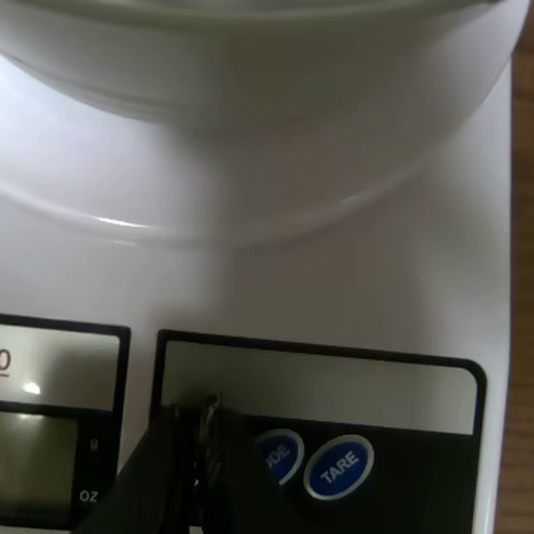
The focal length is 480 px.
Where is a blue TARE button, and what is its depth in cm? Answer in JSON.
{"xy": [340, 462], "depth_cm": 9.7}
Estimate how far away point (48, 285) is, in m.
0.10
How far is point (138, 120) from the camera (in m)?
0.09
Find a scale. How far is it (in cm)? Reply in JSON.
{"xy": [61, 266], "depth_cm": 9.6}
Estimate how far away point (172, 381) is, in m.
0.10
